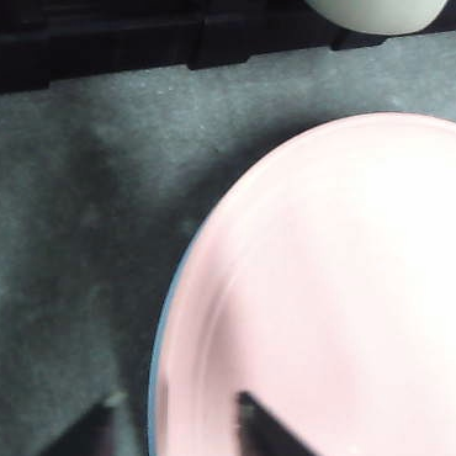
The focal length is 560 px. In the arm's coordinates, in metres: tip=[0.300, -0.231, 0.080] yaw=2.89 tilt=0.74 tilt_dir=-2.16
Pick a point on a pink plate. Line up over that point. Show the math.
Pink plate: at (370, 285)
Going straight down, the gripper lands at: (148, 423)
Gap right in the picture: about 0.086 m
Gap up in the picture: about 0.051 m
Picture right, in the arm's axes = (cos(yaw), sin(yaw)) = (cos(2.89), sin(2.89)) = (-0.969, 0.249)
Picture up, in the arm's axes = (-sin(yaw), cos(yaw)) = (-0.249, -0.969)
Move = gap right * picture right + gap up * picture up = 0.086 * (-0.969, 0.249) + 0.051 * (-0.249, -0.969) = (-0.096, -0.028) m
Target = tip + move = (0.300, -0.231) + (-0.096, -0.028) = (0.204, -0.259) m
Length of the move = sqrt((-0.096)^2 + (-0.028)^2) = 0.100 m
Lined up already (within 0.02 m)? 0.100 >= 0.02, so no
